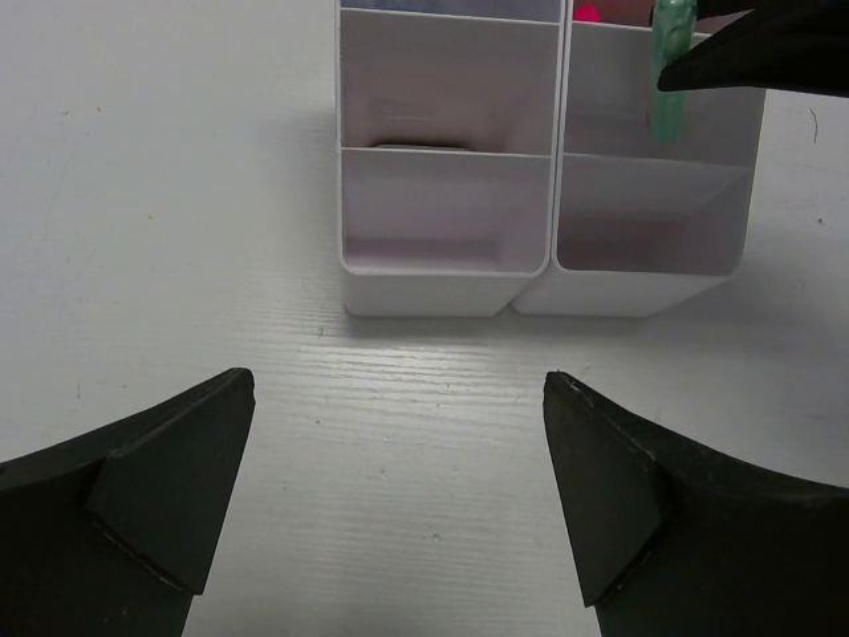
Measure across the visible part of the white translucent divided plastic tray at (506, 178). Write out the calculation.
Physical size ≈ 18.9 cm
Edges: (338, 158), (755, 158)
Apparent size = 755 − 338 = 417 px
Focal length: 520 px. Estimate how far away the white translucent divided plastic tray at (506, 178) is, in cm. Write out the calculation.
Depth = focal length × physical size ÷ apparent size = 520 × 18.9 ÷ 417 = 23.6 cm
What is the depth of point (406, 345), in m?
0.292
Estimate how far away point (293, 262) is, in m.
0.298
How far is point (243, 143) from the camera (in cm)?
31.4
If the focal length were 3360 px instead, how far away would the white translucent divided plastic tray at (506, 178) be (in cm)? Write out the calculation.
Depth = focal length × physical size ÷ apparent size = 3360 × 18.9 ÷ 417 = 152.3 cm
